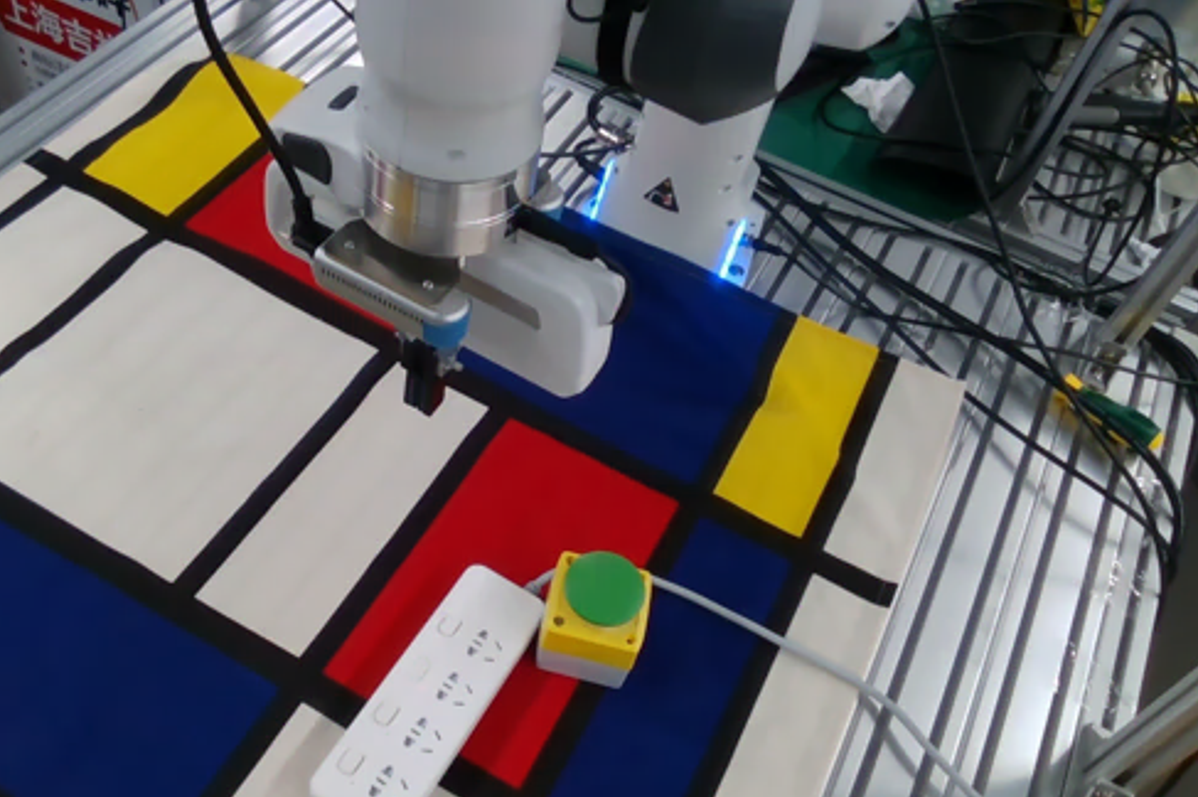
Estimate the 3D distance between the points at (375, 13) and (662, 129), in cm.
60.5
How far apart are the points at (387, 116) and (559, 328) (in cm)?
13.2
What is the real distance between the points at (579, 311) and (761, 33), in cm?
14.6
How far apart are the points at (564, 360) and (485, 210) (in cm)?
9.1
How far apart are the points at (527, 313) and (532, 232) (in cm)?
4.3
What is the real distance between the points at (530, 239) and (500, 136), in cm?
6.4
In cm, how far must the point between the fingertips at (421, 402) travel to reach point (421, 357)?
5.4
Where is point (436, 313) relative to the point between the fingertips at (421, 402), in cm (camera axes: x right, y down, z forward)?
1.4, -4.3, -9.8
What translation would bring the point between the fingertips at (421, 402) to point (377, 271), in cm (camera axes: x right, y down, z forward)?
-1.7, -6.6, -9.5
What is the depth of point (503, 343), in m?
0.572
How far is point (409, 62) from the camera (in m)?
0.443
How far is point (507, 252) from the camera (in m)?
0.541
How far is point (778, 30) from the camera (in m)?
0.463
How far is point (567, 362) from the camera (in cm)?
55.5
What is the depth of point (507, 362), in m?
0.581
